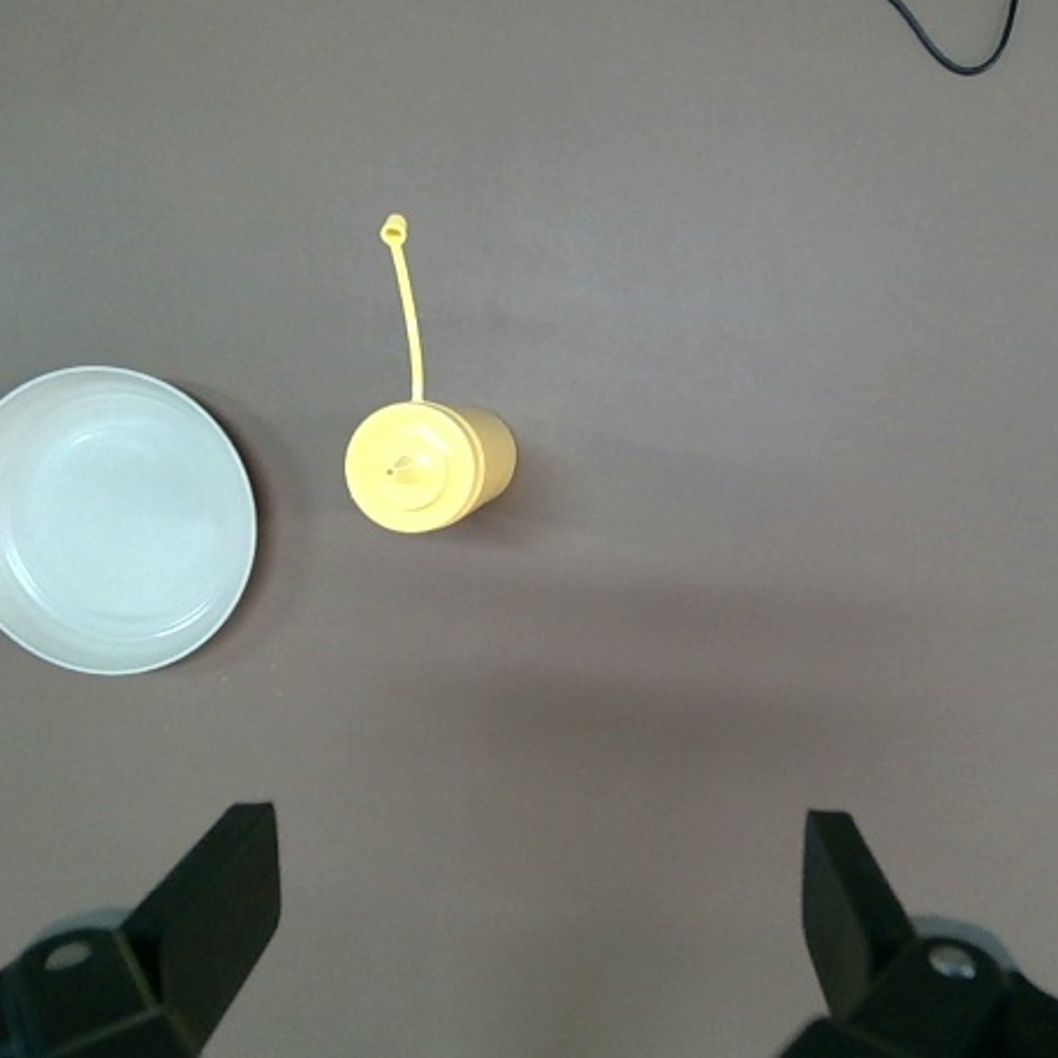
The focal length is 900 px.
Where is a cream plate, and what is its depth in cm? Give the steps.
Pixel: (100, 515)
Opposite edges: (36, 654), (169, 387)
Span in the image = √((169 - 36)² + (654 - 387)²) = 298 px
Real span ≈ 19.8 cm
Distance from the camera = focal length · real span / span in the image = 900 · 19.8 / 298 = 59.8 cm
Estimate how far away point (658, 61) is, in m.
0.558
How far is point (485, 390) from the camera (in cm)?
57.8
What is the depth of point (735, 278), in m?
0.569
